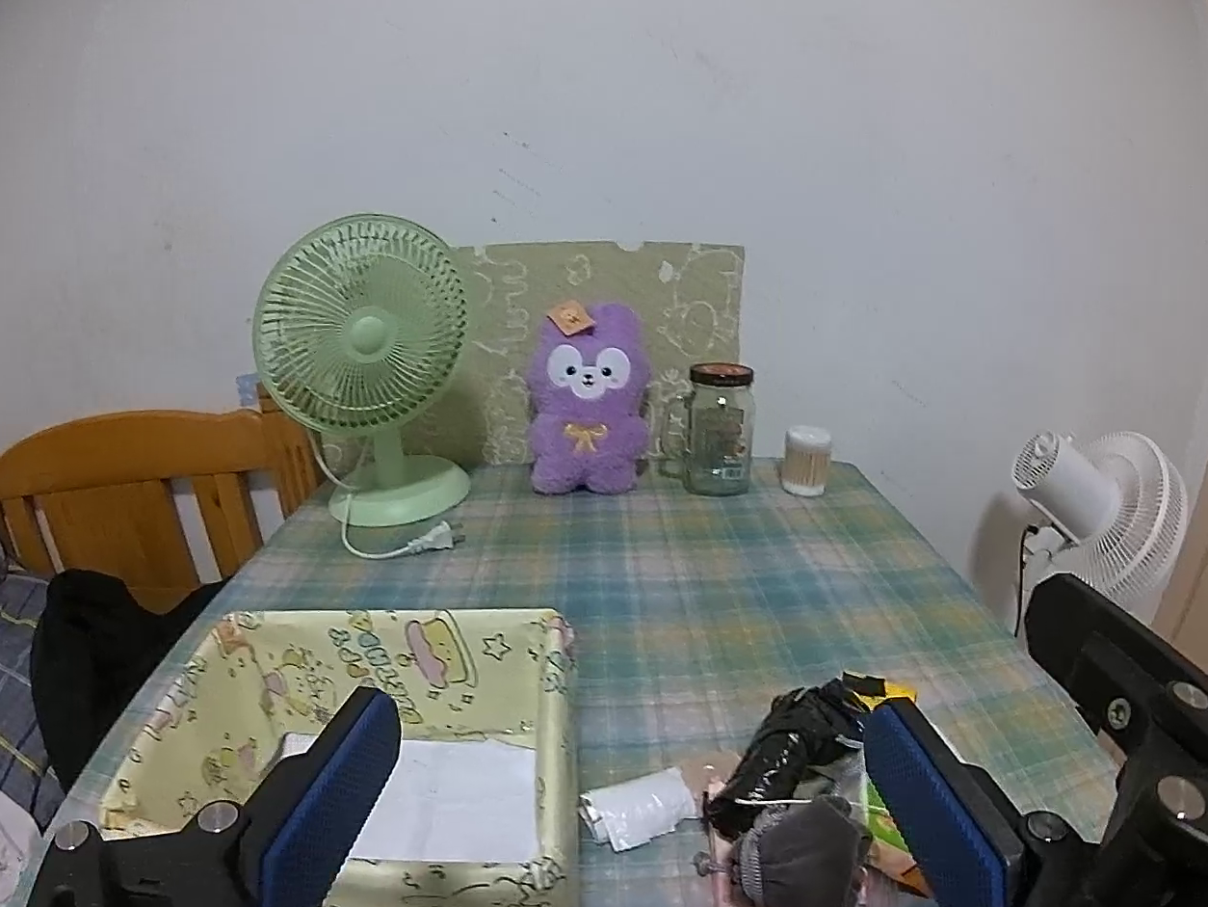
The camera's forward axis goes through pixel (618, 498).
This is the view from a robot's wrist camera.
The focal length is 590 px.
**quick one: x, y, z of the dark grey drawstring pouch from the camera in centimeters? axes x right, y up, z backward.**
6.7, -13.5, -20.4

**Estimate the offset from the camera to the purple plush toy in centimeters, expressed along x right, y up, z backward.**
-4.6, 16.0, -63.8

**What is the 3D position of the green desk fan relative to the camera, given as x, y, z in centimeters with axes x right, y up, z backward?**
-24.0, 19.8, -47.0

